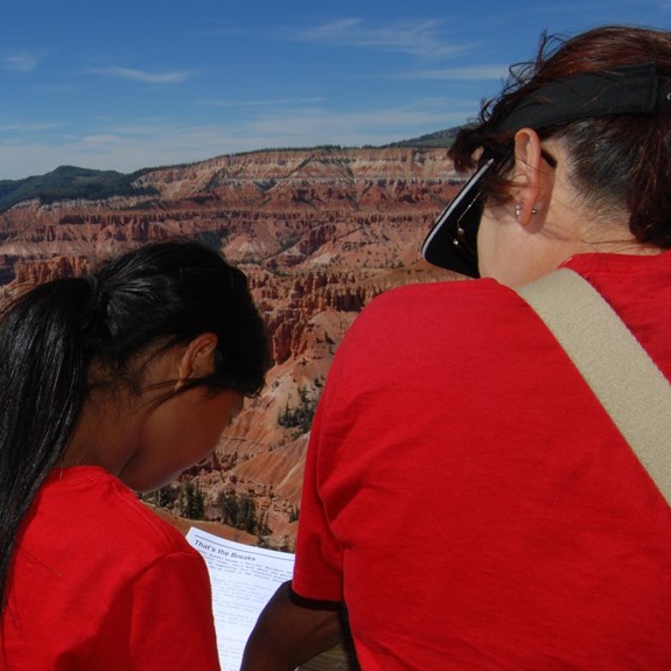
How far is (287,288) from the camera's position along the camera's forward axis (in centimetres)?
2675

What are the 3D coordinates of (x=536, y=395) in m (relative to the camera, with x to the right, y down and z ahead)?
(0.16, 0.05, 0.64)

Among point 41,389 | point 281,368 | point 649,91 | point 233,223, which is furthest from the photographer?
point 233,223

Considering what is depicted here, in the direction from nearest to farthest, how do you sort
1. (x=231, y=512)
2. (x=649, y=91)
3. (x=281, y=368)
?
1. (x=649, y=91)
2. (x=231, y=512)
3. (x=281, y=368)

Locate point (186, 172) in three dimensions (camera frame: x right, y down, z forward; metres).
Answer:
(-12.74, -13.94, 69.09)

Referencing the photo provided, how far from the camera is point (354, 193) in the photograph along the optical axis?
59884 mm

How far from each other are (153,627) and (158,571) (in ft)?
0.19

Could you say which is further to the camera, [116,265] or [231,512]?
[231,512]

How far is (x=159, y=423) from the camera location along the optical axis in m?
1.11

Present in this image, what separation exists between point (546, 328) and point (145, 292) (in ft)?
2.01

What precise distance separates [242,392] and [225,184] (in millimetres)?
65207

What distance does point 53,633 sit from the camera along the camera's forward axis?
0.84 metres

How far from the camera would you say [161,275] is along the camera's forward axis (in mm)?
1104

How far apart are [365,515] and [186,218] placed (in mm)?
53958

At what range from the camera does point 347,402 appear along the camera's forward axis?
2.34 ft

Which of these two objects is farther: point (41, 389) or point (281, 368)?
point (281, 368)

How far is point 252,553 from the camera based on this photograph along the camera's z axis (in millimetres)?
1312

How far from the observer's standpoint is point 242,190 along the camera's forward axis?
2444 inches

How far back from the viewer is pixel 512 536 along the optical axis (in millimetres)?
643

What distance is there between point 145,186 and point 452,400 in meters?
69.1

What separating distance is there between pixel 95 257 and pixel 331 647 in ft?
2.39

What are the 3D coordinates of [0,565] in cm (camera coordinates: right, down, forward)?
(-36, 25, 87)
